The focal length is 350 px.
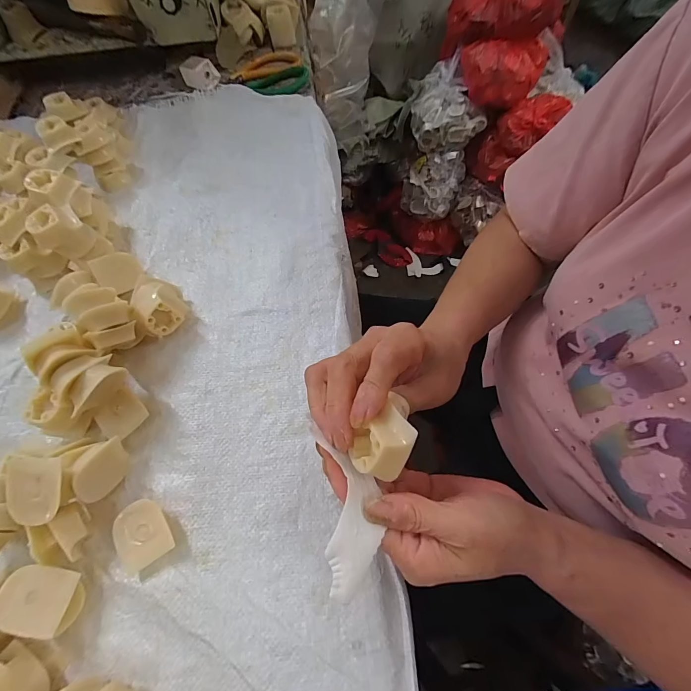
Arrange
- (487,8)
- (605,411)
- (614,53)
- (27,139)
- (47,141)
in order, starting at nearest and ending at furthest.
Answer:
(605,411) → (47,141) → (27,139) → (487,8) → (614,53)

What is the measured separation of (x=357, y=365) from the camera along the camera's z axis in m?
0.207

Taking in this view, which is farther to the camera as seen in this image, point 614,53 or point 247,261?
point 614,53

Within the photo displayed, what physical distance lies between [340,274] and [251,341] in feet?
0.398

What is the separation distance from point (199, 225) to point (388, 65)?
1098 millimetres

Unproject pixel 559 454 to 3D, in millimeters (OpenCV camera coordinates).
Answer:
(178, 91, 290)

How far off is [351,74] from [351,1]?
151 mm

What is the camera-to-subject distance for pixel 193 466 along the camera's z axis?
0.309 m

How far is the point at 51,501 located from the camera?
0.839ft

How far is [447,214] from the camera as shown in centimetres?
119.2

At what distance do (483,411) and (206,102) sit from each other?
1.810 ft

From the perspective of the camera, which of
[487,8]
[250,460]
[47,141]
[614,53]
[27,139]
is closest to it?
[250,460]

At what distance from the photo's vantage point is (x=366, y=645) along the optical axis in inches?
9.89

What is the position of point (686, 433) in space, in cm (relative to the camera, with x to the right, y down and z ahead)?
(19.0, 4.9, 19.6)

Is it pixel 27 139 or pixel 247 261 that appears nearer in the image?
pixel 247 261

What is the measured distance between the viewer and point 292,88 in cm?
51.7

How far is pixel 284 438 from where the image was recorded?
1.033ft

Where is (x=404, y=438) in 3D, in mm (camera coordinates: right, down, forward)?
(31, 49, 184)

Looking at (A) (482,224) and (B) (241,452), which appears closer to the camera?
(B) (241,452)

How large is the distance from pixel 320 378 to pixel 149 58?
24.19 inches

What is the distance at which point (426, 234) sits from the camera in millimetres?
1243

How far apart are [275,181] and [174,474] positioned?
1.162ft

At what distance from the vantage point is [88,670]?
256 mm
